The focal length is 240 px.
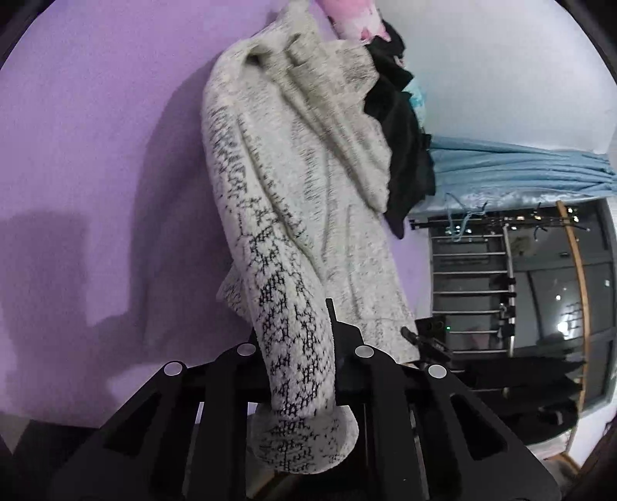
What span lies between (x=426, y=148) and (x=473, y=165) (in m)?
0.86

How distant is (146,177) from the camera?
0.13 metres

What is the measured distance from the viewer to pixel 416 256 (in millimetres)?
1119

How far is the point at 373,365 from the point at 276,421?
38mm

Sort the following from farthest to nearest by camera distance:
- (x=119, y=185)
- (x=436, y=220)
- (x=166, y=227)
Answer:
(x=436, y=220) > (x=166, y=227) > (x=119, y=185)

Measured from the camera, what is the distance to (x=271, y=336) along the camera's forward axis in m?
0.07

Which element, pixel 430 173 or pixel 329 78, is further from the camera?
pixel 430 173

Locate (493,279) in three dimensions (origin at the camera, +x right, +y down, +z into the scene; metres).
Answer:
(1.261, 0.187, 1.230)

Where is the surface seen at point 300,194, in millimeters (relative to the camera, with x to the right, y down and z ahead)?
(-5, -73, 299)

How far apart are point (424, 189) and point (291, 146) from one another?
0.76 m

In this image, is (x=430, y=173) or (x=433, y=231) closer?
(x=430, y=173)

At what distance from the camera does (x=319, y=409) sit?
0.208ft

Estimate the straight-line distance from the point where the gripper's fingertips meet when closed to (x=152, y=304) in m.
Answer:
0.10

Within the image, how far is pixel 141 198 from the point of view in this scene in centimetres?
13.1

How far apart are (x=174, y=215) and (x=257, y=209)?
0.11 meters

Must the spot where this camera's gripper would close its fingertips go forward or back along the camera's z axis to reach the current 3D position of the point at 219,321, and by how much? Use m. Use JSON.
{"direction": "forward", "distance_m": 0.055}

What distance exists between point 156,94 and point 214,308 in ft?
0.59

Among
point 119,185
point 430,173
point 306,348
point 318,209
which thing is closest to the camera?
point 306,348

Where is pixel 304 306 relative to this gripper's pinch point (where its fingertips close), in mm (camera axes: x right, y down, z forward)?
(0, -17, -54)

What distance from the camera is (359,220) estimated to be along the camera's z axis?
439 millimetres

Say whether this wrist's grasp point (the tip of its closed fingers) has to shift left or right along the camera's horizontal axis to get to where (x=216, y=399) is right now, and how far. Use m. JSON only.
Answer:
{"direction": "left", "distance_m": 0.025}

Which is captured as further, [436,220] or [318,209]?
[436,220]

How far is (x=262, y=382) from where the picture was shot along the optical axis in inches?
2.71

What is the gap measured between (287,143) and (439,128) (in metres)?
1.63

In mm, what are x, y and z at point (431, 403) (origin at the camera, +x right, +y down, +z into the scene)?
(39, 46, 54)

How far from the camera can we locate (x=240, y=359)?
7.6 cm

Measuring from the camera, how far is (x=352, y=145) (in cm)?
36.8
